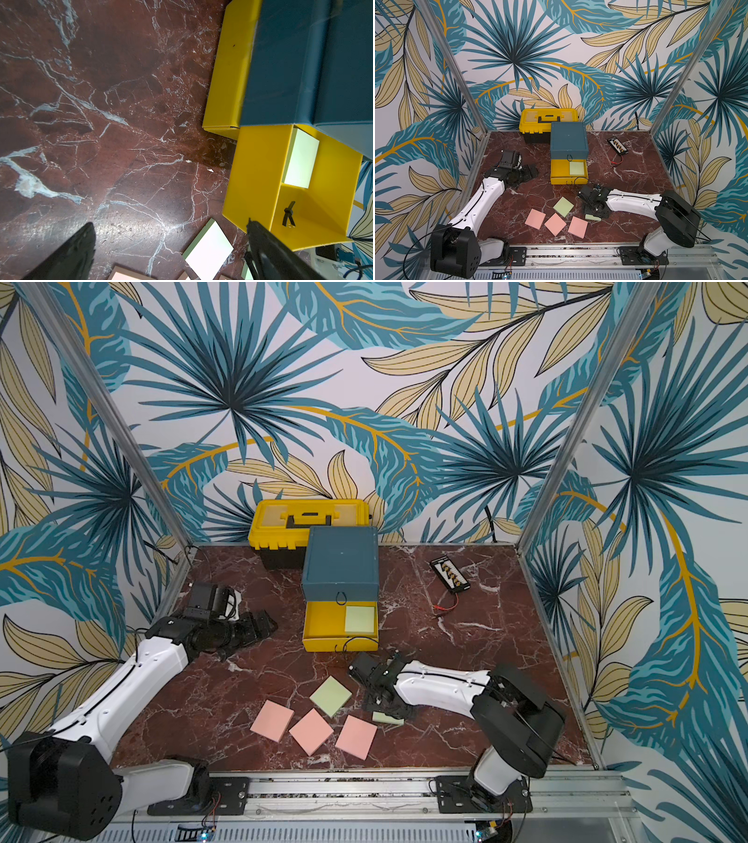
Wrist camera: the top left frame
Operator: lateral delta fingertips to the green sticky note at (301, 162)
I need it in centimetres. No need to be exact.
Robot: right: 20 centimetres
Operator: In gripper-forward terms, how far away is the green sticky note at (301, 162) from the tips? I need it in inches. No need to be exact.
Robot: around 5 inches
